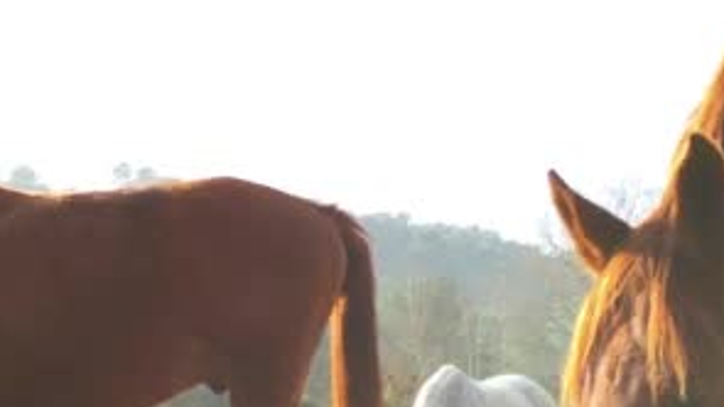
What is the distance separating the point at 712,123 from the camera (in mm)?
3605

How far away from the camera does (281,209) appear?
6.29 m

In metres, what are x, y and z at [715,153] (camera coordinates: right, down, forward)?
(0.78, -0.11, 3.06)

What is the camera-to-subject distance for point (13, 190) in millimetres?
6227

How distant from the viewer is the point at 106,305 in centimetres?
579

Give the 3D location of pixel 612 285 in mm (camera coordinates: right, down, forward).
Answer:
(579, 192, 3168)

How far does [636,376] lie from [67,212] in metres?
3.55

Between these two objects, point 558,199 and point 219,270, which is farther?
point 219,270

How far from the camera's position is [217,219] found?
20.1ft

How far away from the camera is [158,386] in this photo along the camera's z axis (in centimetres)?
601

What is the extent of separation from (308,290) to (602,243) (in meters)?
2.93

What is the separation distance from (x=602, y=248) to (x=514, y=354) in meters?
62.2

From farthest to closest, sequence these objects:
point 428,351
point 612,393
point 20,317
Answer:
point 428,351, point 20,317, point 612,393

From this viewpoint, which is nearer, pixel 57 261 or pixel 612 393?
pixel 612 393

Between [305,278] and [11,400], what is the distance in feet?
4.70

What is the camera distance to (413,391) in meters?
34.8

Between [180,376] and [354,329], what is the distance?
109cm

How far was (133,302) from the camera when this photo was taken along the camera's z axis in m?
5.84

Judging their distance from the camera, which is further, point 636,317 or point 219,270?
point 219,270

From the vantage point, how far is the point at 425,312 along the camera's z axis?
5595 cm

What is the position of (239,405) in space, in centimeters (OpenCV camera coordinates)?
(-54, 89, 589)

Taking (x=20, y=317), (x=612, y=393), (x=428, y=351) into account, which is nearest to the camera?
(x=612, y=393)

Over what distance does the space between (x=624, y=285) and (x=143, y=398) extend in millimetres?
3346
